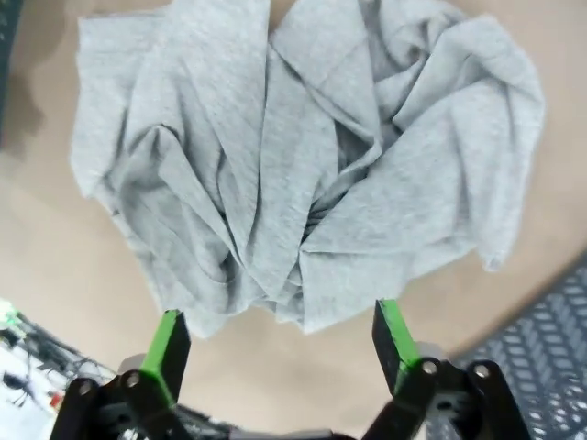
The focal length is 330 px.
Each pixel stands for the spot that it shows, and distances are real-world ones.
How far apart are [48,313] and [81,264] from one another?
0.504ft

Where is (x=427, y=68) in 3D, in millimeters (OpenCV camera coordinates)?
(59, -71, 129)

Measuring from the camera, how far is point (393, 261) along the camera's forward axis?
0.534 ft

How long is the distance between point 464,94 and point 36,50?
0.256m

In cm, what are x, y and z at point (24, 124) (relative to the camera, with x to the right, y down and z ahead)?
(-20.2, -7.8, 18.3)

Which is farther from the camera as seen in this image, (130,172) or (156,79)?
(130,172)

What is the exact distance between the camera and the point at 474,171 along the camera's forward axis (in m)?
0.135

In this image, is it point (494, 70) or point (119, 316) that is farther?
point (119, 316)

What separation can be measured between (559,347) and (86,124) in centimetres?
35.3

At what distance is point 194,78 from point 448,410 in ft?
0.529

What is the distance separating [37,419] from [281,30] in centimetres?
180.9

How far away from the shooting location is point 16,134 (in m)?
0.188

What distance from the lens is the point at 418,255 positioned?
0.540ft

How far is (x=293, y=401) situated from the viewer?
35.5 centimetres

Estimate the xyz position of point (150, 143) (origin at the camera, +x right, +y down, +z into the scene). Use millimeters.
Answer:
(-74, -44, 159)

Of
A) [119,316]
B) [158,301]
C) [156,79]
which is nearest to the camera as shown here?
[156,79]

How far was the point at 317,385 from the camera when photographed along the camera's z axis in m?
0.325

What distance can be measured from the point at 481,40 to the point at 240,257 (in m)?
0.155

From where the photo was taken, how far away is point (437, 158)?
0.141 m

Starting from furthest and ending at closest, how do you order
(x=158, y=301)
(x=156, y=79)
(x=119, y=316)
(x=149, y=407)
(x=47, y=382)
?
1. (x=47, y=382)
2. (x=119, y=316)
3. (x=158, y=301)
4. (x=156, y=79)
5. (x=149, y=407)

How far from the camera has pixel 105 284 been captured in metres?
0.271

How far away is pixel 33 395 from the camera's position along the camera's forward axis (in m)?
0.950

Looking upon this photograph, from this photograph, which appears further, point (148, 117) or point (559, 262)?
point (559, 262)
